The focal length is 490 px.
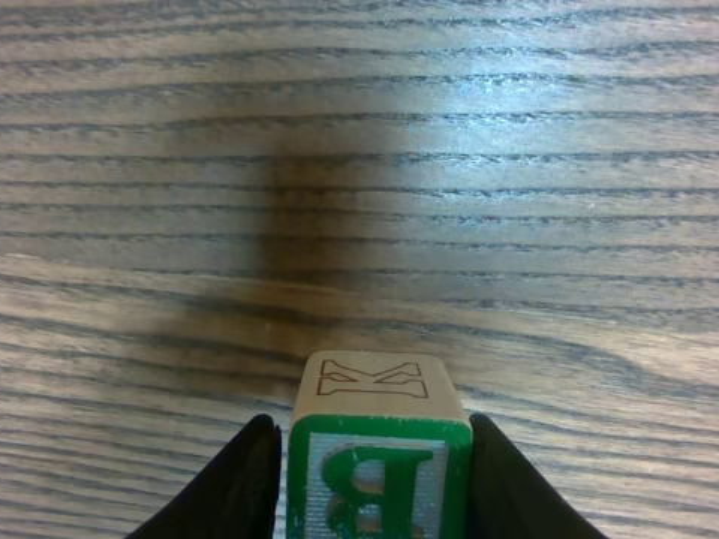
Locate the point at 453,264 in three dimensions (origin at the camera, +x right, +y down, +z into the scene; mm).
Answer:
(20, -1, 104)

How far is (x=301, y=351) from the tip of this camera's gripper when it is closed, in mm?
24

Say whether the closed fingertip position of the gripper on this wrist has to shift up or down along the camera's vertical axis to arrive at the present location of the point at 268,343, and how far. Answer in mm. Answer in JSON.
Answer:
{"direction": "up", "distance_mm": 18}

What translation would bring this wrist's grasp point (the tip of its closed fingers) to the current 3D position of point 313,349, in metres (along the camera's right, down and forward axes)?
(-0.010, -0.016, 0.012)

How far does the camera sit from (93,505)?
0.11 m

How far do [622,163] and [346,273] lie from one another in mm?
62

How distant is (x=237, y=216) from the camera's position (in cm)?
10.2

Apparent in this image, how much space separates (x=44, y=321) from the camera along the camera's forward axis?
0.11 meters

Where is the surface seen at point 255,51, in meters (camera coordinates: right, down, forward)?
(-0.021, -0.043, 0.096)

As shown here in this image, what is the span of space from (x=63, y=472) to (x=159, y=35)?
10.0 cm

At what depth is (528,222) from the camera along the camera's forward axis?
10.2 centimetres

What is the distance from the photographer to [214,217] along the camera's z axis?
10.2 cm

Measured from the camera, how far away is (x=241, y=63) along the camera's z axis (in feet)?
0.32

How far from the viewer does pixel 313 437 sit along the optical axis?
7.8 centimetres

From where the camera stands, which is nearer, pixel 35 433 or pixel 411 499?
pixel 411 499

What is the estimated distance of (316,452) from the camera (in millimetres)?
78

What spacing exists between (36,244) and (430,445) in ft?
0.30

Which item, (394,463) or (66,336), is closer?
(394,463)

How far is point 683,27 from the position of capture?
9.5cm

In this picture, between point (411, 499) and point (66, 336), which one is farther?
point (66, 336)

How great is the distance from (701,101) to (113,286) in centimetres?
12.9

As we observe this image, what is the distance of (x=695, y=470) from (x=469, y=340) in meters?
0.06

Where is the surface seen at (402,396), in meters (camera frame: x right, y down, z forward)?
(0.008, 0.022, 0.086)

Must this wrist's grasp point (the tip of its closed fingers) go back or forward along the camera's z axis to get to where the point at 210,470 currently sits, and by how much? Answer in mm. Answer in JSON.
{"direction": "back", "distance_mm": 24}

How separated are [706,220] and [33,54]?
14.2 cm
